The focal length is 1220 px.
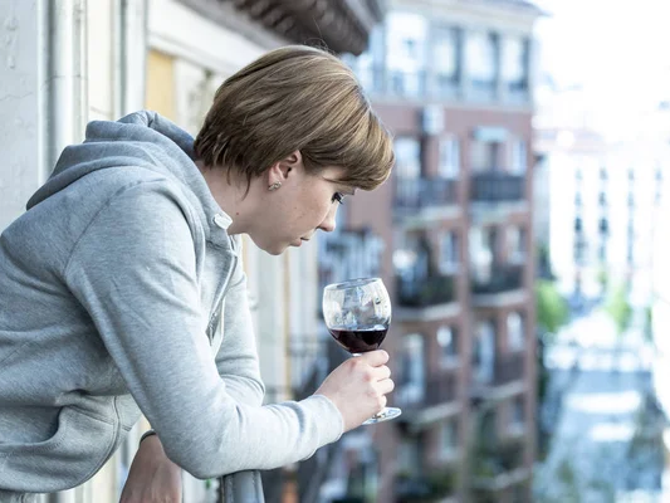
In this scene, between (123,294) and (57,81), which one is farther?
(57,81)

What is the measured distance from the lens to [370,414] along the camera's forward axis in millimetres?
1475

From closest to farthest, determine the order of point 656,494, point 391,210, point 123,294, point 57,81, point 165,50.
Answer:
point 123,294, point 57,81, point 165,50, point 391,210, point 656,494

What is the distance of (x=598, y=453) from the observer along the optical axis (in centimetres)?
3340

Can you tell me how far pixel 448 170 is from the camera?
21200mm

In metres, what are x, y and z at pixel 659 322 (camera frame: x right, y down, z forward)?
(11.66, 2.55, 43.70)

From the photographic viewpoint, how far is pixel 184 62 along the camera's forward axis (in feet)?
16.5

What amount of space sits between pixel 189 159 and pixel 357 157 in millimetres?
203

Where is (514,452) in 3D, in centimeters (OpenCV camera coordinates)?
(340, 380, 2305)

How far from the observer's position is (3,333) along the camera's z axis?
1370mm

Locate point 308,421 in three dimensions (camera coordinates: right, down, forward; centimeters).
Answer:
(-3, 20, 141)

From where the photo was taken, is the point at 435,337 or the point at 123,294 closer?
the point at 123,294

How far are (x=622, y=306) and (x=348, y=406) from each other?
5303cm

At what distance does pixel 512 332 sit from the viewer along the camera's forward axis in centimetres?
2361

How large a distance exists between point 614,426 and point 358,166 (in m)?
39.9

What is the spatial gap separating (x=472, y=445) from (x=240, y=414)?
20999mm

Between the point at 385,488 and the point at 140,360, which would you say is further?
the point at 385,488

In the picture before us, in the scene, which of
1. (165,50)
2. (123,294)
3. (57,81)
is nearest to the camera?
(123,294)

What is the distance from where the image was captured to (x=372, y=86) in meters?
19.3

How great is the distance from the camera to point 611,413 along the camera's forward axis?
4222 centimetres

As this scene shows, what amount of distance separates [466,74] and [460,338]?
15.3ft

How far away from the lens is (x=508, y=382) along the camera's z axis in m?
23.0

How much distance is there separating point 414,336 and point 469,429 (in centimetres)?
261
